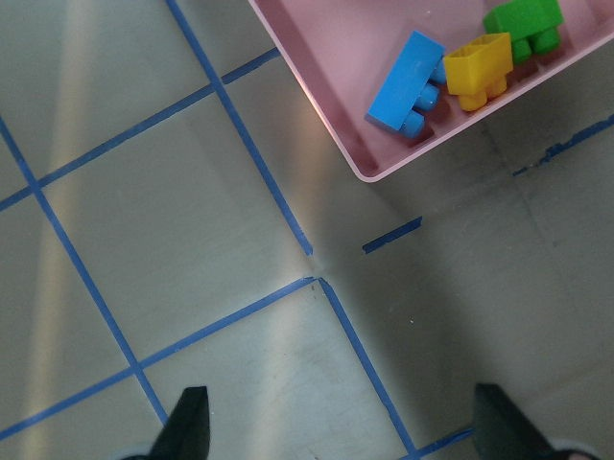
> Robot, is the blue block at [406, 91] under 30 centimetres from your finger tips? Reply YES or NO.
NO
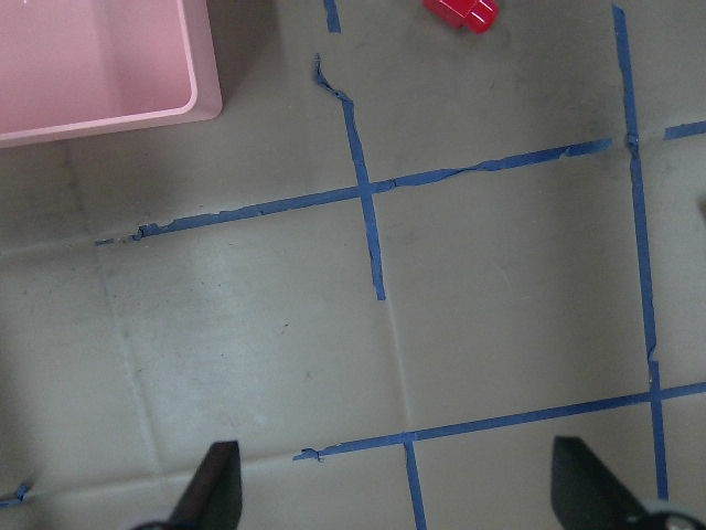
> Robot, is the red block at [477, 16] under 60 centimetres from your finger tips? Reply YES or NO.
YES
